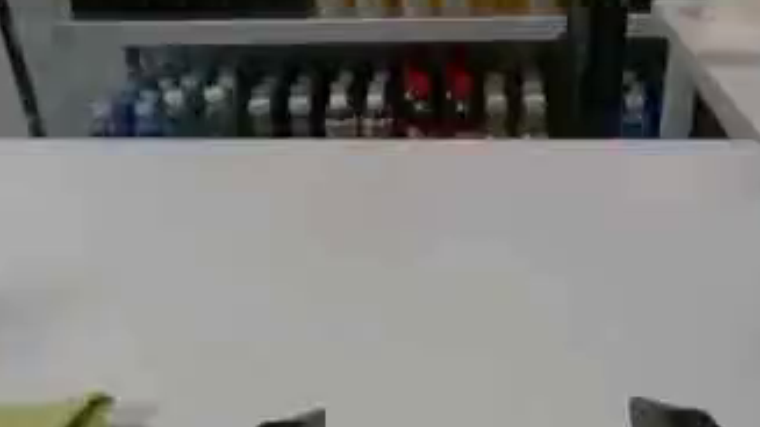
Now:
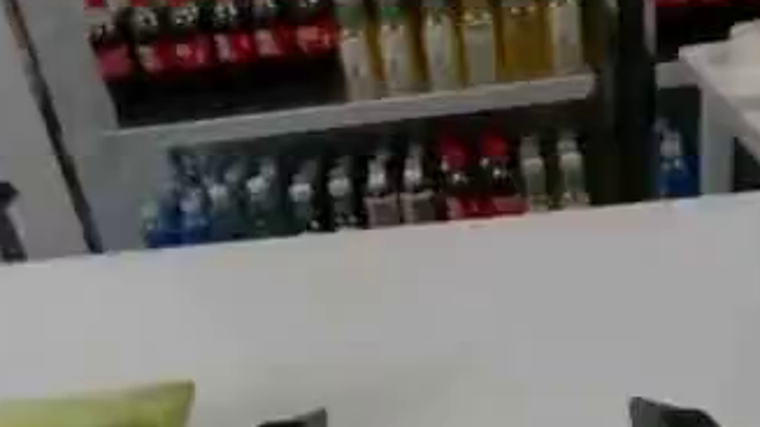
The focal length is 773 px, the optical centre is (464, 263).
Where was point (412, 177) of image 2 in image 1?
[374, 102]
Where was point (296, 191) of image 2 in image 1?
[255, 105]
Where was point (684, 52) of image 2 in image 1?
[657, 3]
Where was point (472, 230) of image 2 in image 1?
[432, 152]
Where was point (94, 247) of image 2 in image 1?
[38, 141]
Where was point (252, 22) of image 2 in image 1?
out of view
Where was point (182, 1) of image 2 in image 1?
out of view
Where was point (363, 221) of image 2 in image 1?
[321, 142]
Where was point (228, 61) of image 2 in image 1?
out of view
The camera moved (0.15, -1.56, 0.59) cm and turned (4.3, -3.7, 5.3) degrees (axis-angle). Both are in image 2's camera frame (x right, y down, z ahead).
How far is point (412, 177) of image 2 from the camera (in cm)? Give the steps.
In image 1: (374, 102)
Lens distortion: small
Without the rotation = (374, 102) rotated by (-4.3, 3.7, -5.3) degrees = (413, 169)
Disparity in y = 169 - 177 = -8 px, too small to triangulate
Depth by eye ≈ 139.5 cm
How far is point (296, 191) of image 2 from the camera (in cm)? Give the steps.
In image 1: (255, 105)
Lens distortion: small
Without the rotation = (255, 105) rotated by (-4.3, 3.7, -5.3) degrees = (299, 184)
Disparity in y = 184 - 191 = -7 px, too small to triangulate
Depth by eye ≈ 141.6 cm
